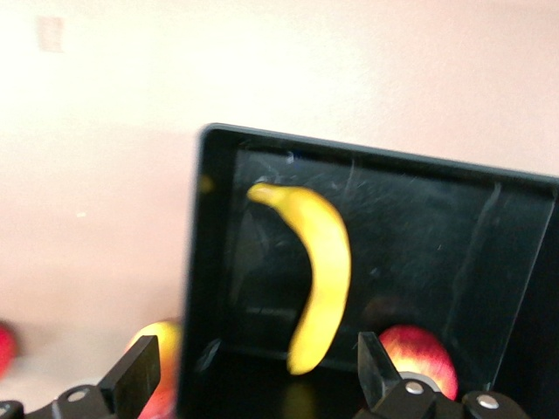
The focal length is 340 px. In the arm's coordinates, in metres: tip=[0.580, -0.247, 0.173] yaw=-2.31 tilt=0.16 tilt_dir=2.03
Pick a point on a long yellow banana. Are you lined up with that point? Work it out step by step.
Long yellow banana: at (307, 213)
Spot straight below the gripper: (281, 234)
Error right in the picture ≈ 0.025 m
Error up in the picture ≈ 0.029 m
Picture right, in the arm's axes = (cos(yaw), sin(yaw)) = (cos(-2.31), sin(-2.31)) = (-0.674, -0.739)
Picture up, in the arm's axes = (-sin(yaw), cos(yaw)) = (0.739, -0.674)
Move = error right × picture right + error up × picture up = 0.025 × (-0.674, -0.739) + 0.029 × (0.739, -0.674) = (0.005, -0.038) m
New position = tip + move = (0.580, -0.247) + (0.005, -0.038) = (0.585, -0.285) m
Length of the move = √(0.005² + (-0.038)²) = 0.038 m
Lined up (within 0.02 m)? 0.038 ≥ 0.02, so no
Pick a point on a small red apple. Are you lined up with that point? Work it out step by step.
Small red apple: at (414, 349)
Spot straight below the gripper: (281, 234)
Error right in the picture ≈ 0.120 m
Error up in the picture ≈ -0.095 m
Picture right, in the arm's axes = (cos(yaw), sin(yaw)) = (cos(-2.31), sin(-2.31)) = (-0.674, -0.739)
Picture up, in the arm's axes = (-sin(yaw), cos(yaw)) = (0.739, -0.674)
Move = error right × picture right + error up × picture up = 0.120 × (-0.674, -0.739) + (-0.095) × (0.739, -0.674) = (-0.151, -0.025) m
New position = tip + move = (0.580, -0.247) + (-0.151, -0.025) = (0.429, -0.272) m
Length of the move = √((-0.151)² + (-0.025)²) = 0.153 m
Lined up (within 0.02 m)? 0.153 ≥ 0.02, so no
